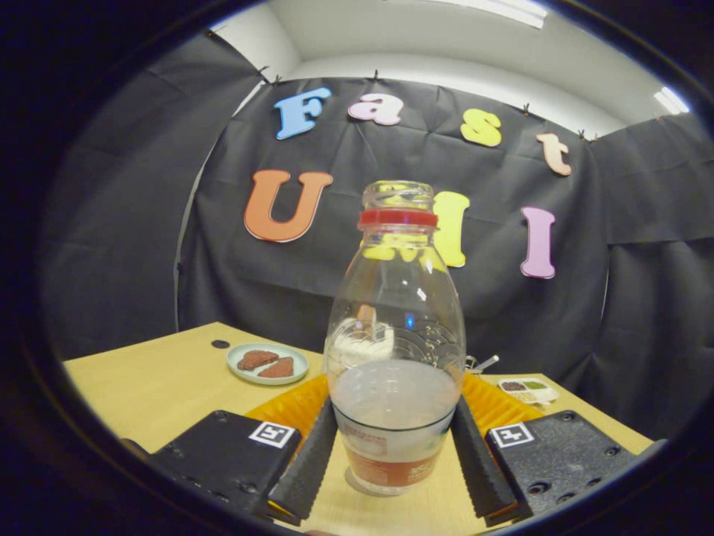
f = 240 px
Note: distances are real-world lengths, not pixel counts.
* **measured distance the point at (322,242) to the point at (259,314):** 344 millimetres
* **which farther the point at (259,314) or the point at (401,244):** the point at (259,314)
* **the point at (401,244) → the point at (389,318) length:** 30 millimetres
